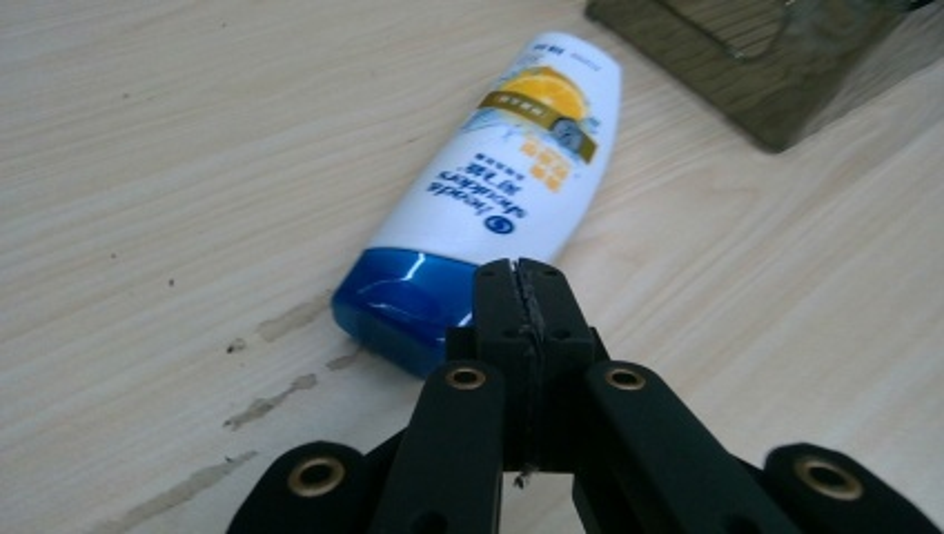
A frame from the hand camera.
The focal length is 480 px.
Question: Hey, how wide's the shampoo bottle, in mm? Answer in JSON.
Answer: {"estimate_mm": 55}

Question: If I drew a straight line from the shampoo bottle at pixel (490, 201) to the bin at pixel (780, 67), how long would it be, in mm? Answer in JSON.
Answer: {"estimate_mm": 165}

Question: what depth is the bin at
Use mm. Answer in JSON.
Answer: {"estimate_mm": 221}

